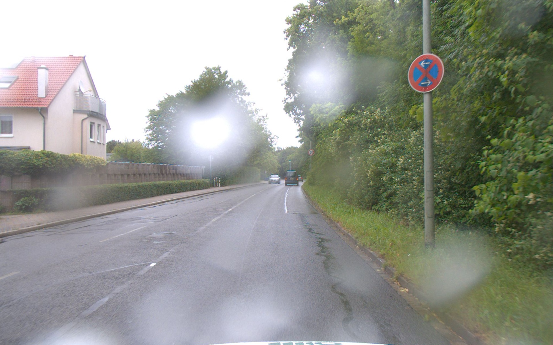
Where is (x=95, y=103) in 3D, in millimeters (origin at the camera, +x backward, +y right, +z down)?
(-37988, -15179, -5148)

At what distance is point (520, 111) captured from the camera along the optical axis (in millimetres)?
6863

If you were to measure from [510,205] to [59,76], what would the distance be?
33377mm

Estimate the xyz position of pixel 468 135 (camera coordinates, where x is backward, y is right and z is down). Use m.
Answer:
(-7.45, 3.00, -0.53)

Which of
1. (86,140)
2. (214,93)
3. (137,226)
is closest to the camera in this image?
(137,226)

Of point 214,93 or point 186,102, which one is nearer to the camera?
point 214,93

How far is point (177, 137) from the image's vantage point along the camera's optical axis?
5707cm

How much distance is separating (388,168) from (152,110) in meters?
51.4

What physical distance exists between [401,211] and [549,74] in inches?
228

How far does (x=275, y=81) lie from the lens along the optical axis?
39.2 meters

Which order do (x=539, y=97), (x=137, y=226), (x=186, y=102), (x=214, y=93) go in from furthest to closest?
(x=186, y=102) > (x=214, y=93) > (x=137, y=226) > (x=539, y=97)

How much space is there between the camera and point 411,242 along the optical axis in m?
7.90

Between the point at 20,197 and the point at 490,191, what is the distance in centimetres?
1748

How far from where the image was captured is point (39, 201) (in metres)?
18.1

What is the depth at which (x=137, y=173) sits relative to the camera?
29.5m

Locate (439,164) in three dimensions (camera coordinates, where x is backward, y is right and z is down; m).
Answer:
(-9.26, 3.15, -0.09)

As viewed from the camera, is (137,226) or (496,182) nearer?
(496,182)

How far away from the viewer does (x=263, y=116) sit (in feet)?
256

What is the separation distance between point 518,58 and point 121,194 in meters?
21.9

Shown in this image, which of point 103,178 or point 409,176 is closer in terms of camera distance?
point 409,176

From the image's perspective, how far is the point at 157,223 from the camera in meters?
13.1

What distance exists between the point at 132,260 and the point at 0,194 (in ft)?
44.1

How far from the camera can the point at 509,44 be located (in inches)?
245
